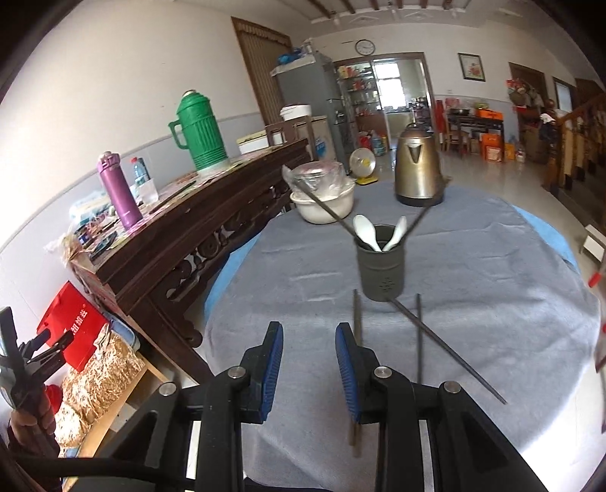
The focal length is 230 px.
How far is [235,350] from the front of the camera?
1.123 ft

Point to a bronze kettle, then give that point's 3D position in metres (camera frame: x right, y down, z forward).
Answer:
(417,170), at (0.293, -0.254, 0.531)

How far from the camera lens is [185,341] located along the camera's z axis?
0.494 m

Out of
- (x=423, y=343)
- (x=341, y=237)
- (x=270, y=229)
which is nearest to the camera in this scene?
(x=423, y=343)

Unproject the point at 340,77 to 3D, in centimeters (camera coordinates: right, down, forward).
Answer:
(61.4, -340.4, 312.1)

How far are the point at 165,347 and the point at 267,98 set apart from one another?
284.5 centimetres

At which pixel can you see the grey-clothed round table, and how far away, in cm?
[492, 288], 29.5 cm

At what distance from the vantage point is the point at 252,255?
1.867 ft

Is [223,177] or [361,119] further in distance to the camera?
[361,119]

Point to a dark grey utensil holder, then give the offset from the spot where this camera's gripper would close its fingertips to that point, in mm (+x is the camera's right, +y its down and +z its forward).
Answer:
(381, 267), offset (104, -35, 188)

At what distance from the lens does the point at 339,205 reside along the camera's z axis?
0.592 meters

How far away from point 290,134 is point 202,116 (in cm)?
107.3

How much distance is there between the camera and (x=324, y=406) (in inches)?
9.44

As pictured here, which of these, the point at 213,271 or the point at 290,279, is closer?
the point at 290,279

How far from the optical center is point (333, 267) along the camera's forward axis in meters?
0.456

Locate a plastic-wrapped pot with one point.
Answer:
(322, 197)

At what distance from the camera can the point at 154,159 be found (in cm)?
120.0

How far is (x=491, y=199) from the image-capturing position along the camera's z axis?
51.9 cm

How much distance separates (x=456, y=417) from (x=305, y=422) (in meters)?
0.227

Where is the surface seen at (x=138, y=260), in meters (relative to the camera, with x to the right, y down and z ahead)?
(-0.335, -0.012, 0.379)

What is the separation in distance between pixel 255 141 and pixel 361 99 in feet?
10.627
